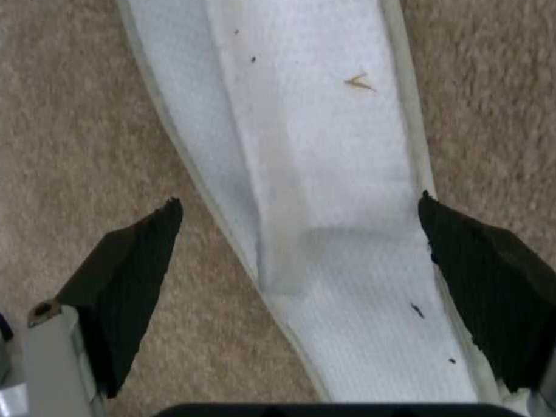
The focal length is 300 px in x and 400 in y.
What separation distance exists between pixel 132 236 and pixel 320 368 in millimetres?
128

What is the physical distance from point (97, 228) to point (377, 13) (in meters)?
0.20

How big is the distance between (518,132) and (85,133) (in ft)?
0.73

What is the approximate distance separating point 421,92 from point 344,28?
0.122 ft

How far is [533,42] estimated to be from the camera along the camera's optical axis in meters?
0.11

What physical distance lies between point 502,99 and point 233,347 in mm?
177

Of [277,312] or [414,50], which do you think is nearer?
[414,50]

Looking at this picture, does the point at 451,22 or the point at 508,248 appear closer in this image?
the point at 508,248

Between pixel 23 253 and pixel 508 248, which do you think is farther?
pixel 23 253

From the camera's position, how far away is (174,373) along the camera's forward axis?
226 millimetres

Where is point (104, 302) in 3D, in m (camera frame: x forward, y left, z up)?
(0.074, 0.043, -0.018)

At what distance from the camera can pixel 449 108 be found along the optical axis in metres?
0.12

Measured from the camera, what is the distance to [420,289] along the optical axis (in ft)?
0.47

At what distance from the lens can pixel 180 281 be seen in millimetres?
196

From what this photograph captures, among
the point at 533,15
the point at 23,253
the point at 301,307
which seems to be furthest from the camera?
the point at 23,253

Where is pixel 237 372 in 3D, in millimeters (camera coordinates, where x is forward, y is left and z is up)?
(205, 28, -85)

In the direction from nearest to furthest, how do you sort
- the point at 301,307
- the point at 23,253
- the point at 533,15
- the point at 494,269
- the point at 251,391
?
1. the point at 494,269
2. the point at 533,15
3. the point at 301,307
4. the point at 251,391
5. the point at 23,253

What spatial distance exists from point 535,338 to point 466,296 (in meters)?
0.02

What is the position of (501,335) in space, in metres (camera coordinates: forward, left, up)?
(0.083, -0.063, -0.027)

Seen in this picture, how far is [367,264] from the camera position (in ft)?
0.48

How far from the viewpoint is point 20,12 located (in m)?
0.17

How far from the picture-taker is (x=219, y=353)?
204 mm

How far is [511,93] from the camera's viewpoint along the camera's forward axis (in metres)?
0.11
